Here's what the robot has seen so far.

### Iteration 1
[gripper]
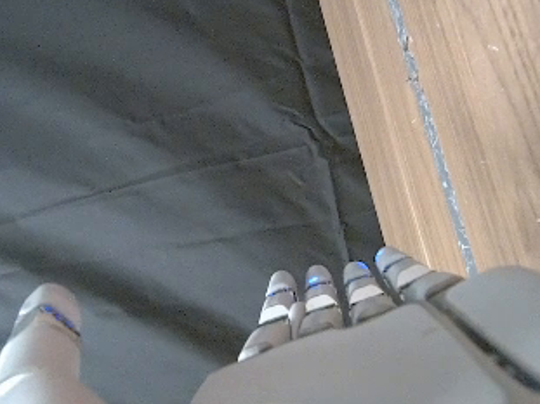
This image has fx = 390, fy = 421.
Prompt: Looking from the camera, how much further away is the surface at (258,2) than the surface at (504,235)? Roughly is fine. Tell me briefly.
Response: Close to 41 cm.

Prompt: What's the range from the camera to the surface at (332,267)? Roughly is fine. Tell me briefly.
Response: About 58 cm.

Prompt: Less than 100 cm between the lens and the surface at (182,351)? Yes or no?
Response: Yes


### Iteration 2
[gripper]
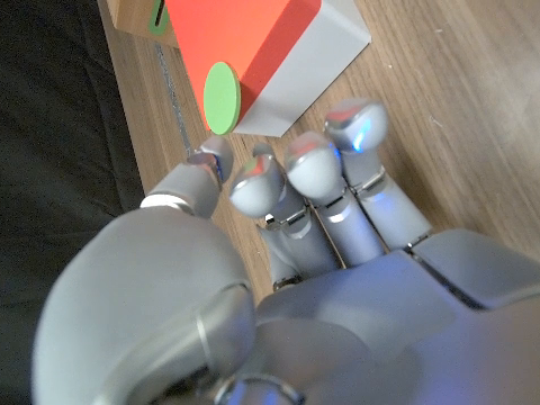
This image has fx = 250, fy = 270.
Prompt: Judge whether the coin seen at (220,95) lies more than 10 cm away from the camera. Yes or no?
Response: Yes


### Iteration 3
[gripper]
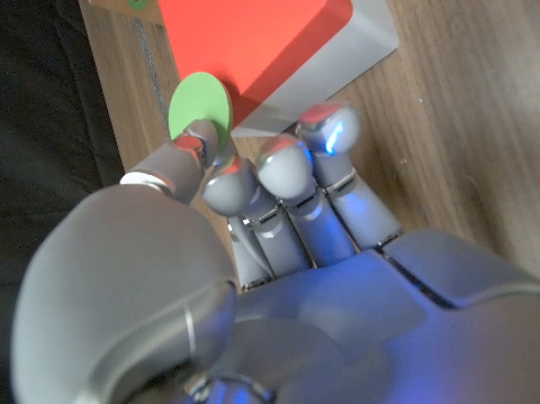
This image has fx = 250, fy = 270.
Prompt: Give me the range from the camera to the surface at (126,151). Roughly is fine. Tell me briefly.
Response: About 54 cm.

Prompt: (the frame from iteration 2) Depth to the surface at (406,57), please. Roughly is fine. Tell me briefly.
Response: Around 16 cm.

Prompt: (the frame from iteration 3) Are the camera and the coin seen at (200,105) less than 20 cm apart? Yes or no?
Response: Yes

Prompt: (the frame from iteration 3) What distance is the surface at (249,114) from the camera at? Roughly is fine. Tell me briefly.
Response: Depth: 17 cm.

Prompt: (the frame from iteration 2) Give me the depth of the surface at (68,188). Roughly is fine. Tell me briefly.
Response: 56 cm.

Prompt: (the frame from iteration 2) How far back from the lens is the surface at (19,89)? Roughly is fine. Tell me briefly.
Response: 58 cm or so.

